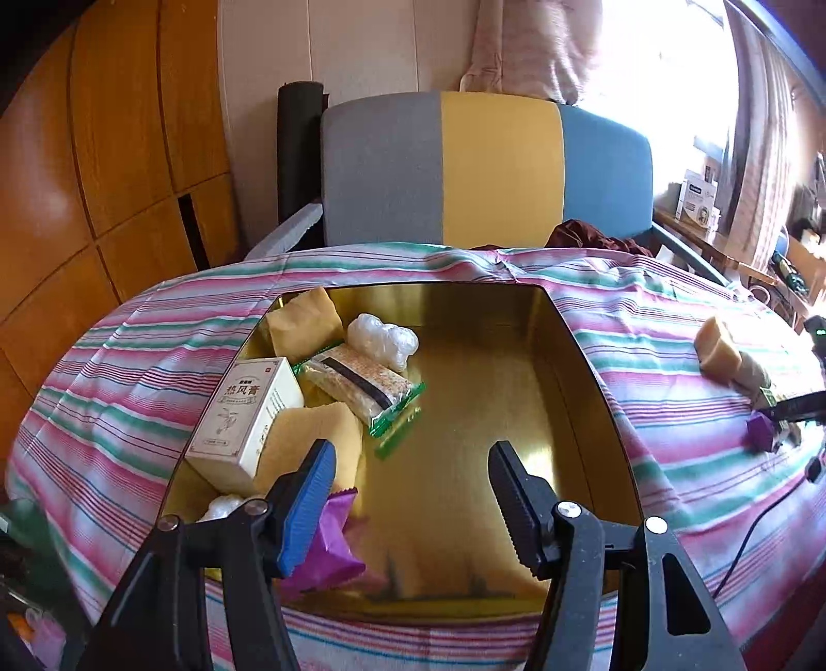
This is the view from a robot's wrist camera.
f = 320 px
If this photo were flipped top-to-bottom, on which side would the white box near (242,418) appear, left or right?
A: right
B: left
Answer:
B
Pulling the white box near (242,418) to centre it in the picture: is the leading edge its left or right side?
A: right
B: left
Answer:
A
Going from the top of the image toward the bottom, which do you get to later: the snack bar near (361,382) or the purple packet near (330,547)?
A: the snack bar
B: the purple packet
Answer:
B
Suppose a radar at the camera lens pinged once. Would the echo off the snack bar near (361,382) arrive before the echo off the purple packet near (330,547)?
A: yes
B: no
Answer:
B
